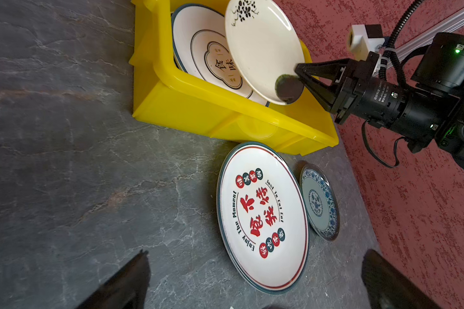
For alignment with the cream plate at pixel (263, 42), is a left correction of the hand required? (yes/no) no
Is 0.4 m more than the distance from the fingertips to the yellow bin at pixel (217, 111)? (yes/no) yes
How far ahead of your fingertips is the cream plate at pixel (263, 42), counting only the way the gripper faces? Roughly 27.3 cm ahead of the tips.
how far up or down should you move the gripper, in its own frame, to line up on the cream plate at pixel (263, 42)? It's 6.5 cm up in the gripper's frame.
